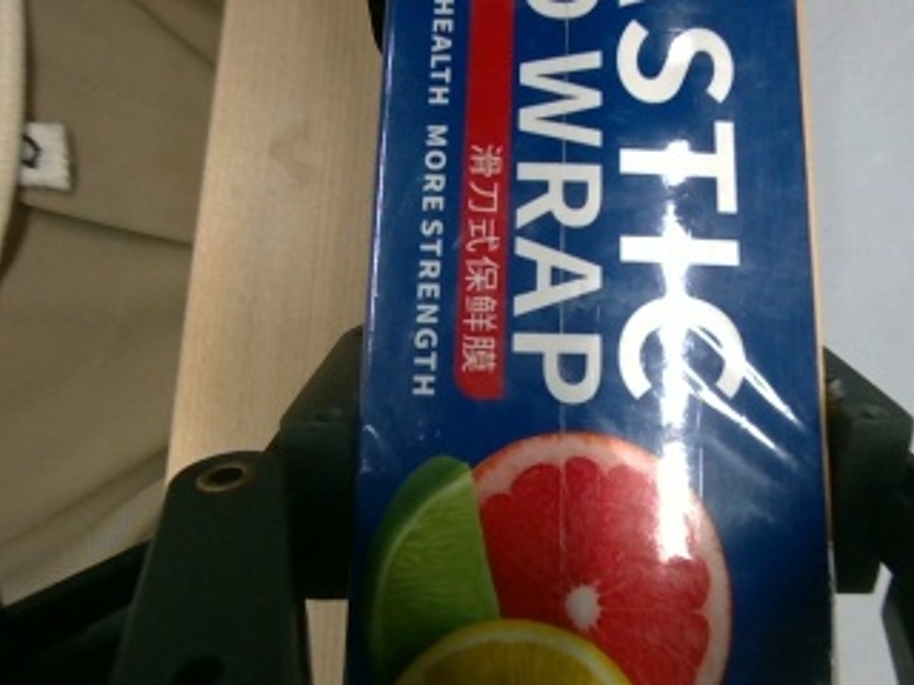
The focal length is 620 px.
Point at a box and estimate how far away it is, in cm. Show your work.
Position in the image: (592, 343)
Edge pixels: (367, 342), (815, 342)
Size in the image = 815 - 367 = 448 px
Real size ≈ 5.0 cm
Distance = focal length × real size / size in the image = 620 × 5.0 / 448 = 6.9 cm
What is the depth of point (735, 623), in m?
0.065
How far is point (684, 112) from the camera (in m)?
0.071
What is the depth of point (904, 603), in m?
0.070
